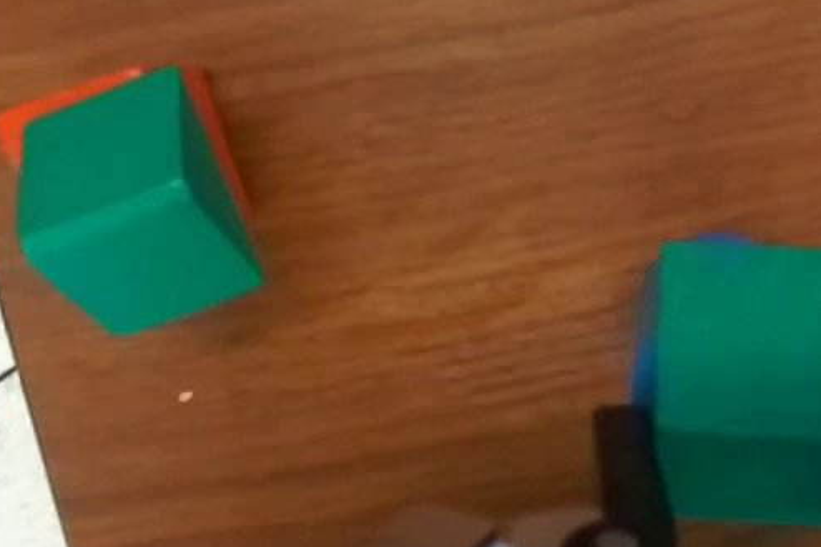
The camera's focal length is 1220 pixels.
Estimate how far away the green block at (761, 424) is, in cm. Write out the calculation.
True size: about 4.1 cm
Edge pixels: (756, 524), (772, 244)
Apparent size = sqrt((772 - 756)^2 + (524 - 244)^2) = 280 px
Distance from the camera = focal length * true size / apparent size = 1220 * 4.1 / 280 = 17.9 cm
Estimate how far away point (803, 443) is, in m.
0.16
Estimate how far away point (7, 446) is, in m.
1.13
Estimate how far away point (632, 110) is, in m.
0.24
